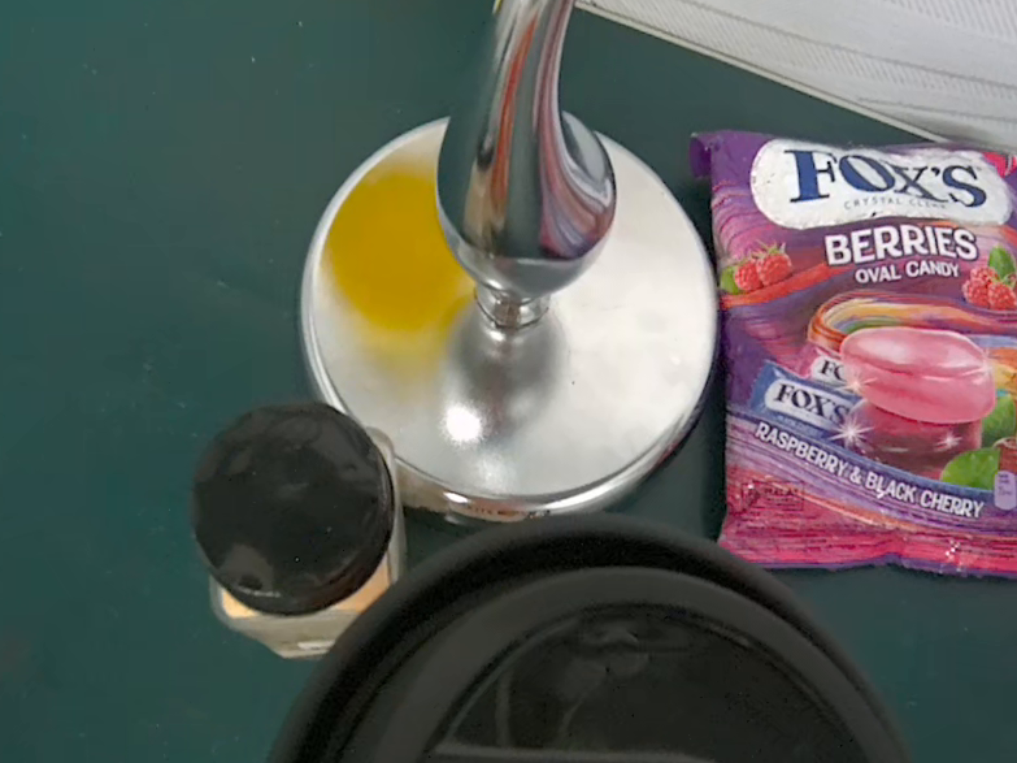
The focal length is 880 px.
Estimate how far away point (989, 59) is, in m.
0.340
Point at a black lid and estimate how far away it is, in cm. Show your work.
Pixel: (291, 484)
Edges: (294, 403), (294, 614)
Size in the image = 614 - 403 = 211 px
Actual size: about 4.3 cm
Depth = focal length * actual size / size in the image = 880 * 4.3 / 211 = 17.9 cm
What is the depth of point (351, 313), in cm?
29.9
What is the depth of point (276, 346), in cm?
31.5
